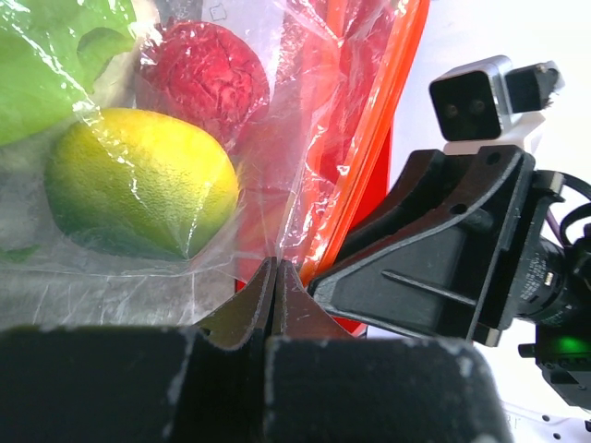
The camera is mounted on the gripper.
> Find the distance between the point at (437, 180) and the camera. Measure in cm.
20.5 centimetres.
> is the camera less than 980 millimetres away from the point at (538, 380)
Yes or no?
Yes.
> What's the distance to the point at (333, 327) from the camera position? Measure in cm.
8.1 centimetres.
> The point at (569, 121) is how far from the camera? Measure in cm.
66.1 centimetres.
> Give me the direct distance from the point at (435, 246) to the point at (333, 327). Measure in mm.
101 millimetres.
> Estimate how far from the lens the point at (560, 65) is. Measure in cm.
67.5 centimetres.
